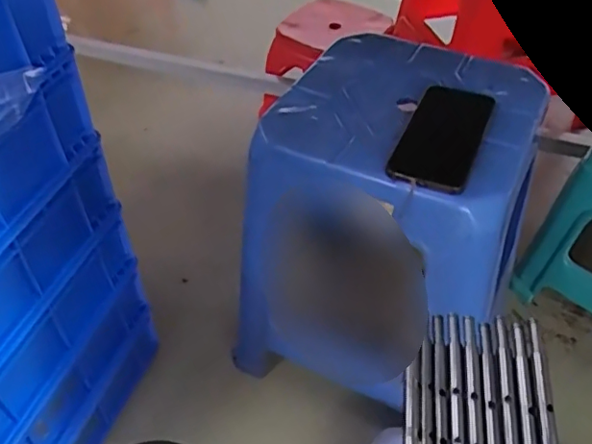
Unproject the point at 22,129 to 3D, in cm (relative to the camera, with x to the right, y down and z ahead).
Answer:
(-23.7, -8.0, 48.5)

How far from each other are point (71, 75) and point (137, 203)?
2.213 feet

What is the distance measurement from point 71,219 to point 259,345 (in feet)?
1.14

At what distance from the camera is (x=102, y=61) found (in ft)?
3.73

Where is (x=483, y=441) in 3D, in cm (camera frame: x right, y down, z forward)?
(8.7, 10.2, 25.9)

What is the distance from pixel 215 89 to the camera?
119.3 cm

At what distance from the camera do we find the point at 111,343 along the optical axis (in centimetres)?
73.7

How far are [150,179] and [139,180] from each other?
0.02m

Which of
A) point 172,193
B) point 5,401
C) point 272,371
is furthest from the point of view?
point 172,193

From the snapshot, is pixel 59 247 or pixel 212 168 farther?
pixel 212 168

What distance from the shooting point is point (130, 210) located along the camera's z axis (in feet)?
3.90

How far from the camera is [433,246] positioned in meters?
0.55

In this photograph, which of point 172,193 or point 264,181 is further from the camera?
point 172,193

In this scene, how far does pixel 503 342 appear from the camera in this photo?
11.25 inches

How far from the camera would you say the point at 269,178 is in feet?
1.98

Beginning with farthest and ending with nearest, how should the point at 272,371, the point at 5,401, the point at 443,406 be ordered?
1. the point at 272,371
2. the point at 5,401
3. the point at 443,406

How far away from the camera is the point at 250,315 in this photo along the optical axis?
79.4 centimetres

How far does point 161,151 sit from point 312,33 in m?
0.41

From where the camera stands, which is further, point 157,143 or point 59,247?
point 157,143

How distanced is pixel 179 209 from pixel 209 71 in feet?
1.00

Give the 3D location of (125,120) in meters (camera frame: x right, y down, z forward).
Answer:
(-0.356, -0.212, 1.169)

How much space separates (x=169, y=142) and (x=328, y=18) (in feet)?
1.39

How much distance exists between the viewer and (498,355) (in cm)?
28.5
